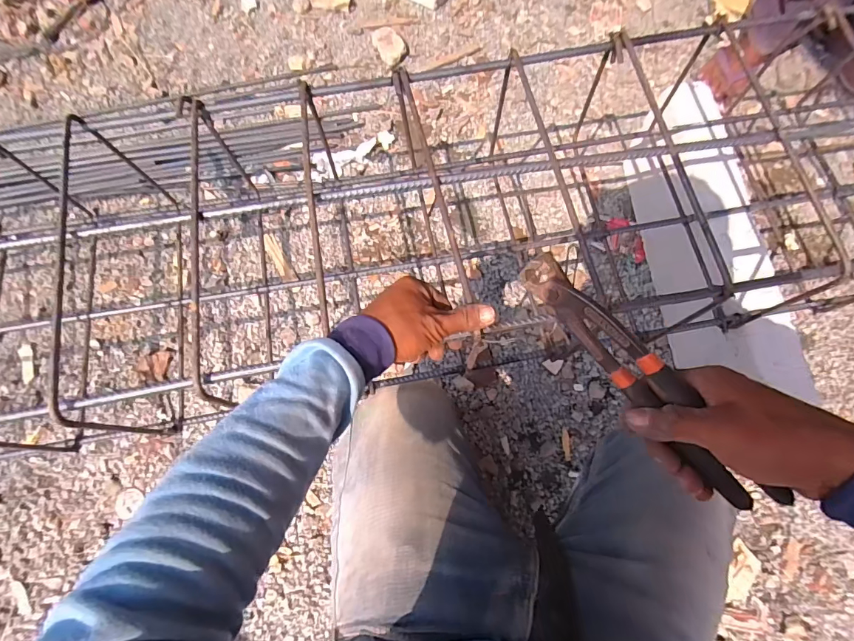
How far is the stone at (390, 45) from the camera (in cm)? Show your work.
Edge pixels: (380, 27), (400, 63)
Actual span ≈ 9.5 cm
Span in the image = sqrt((400 - 380)^2 + (63 - 27)^2) = 41 px
Focal length ≈ 430 px
Depth = focal length * actual span / span in the image = 430 * 9.5 / 41 = 99.6 cm
